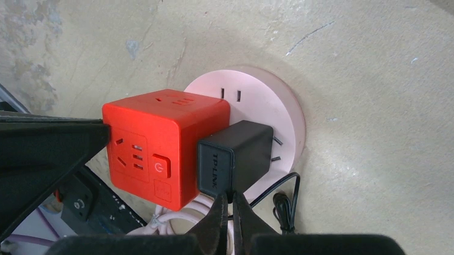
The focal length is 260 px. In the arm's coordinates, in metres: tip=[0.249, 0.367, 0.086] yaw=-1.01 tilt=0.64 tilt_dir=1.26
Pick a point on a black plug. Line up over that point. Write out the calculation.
Black plug: pixel (234, 150)
Going straight down, the gripper lands at: (245, 182)
Error right in the picture ≈ 0.002 m
Error up in the picture ≈ 0.027 m
Picture right, in the arm's axes = (cos(yaw), sin(yaw)) = (cos(-1.01), sin(-1.01)) = (0.532, -0.847)
Picture up, in the arm's axes = (-sin(yaw), cos(yaw)) = (0.847, 0.532)
Move = error right × picture right + error up × picture up = 0.002 × (0.532, -0.847) + 0.027 × (0.847, 0.532) = (0.024, 0.013) m
Goal = tip + move = (0.249, 0.367) + (0.024, 0.013) = (0.273, 0.380) m
Length of the move = √(0.024² + 0.013²) = 0.027 m
Already lined up (within 0.02 m)? 0.027 ≥ 0.02, so no
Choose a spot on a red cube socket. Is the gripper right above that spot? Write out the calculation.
Red cube socket: pixel (159, 121)
Going straight down, the gripper lands at: (245, 182)
Error right in the picture ≈ -0.038 m
Error up in the picture ≈ 0.041 m
Picture right, in the arm's axes = (cos(yaw), sin(yaw)) = (cos(-1.01), sin(-1.01)) = (0.532, -0.847)
Picture up, in the arm's axes = (-sin(yaw), cos(yaw)) = (0.847, 0.532)
Move = error right × picture right + error up × picture up = -0.038 × (0.532, -0.847) + 0.041 × (0.847, 0.532) = (0.015, 0.054) m
Goal = tip + move = (0.249, 0.367) + (0.015, 0.054) = (0.264, 0.421) m
Length of the move = √(0.015² + 0.054²) = 0.056 m
Lined up (within 0.02 m)? 0.056 ≥ 0.02, so no
